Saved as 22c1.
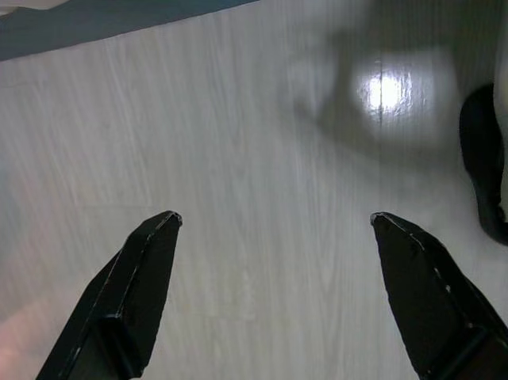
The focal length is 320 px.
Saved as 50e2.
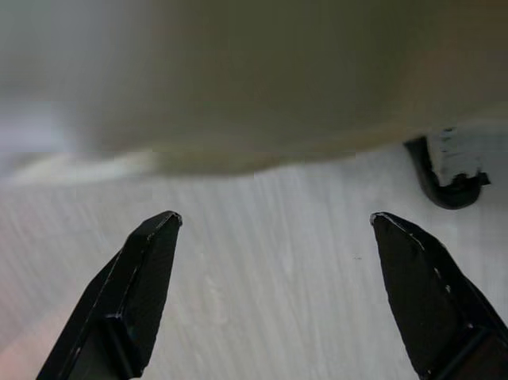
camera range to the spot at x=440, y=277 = 7.4 cm
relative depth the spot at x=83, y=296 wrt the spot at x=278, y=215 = -47.8 cm
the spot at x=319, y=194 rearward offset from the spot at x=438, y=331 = 44.2 cm
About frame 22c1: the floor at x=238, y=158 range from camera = 53.7 cm
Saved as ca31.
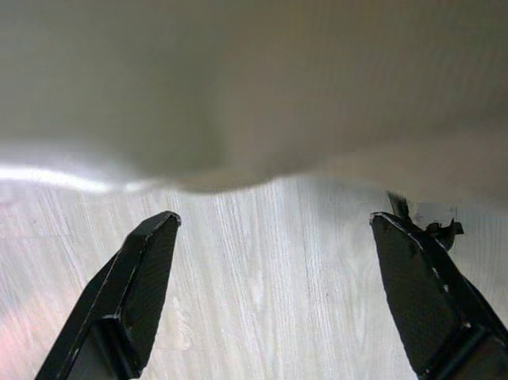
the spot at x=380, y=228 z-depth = 10.6 cm
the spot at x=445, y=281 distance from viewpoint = 7.2 cm
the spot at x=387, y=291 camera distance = 9.8 cm
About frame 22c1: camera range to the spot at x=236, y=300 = 62.4 cm
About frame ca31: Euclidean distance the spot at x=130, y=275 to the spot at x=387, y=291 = 7.4 cm
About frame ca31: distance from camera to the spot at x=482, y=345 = 6.4 cm
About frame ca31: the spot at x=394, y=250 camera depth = 9.5 cm
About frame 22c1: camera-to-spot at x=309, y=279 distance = 56.0 cm
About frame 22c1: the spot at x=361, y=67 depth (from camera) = 44.1 cm
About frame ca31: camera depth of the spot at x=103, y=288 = 7.0 cm
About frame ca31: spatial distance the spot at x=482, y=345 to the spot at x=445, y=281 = 1.3 cm
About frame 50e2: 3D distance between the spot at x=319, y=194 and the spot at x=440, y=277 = 44.5 cm
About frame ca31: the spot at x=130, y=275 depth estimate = 7.3 cm
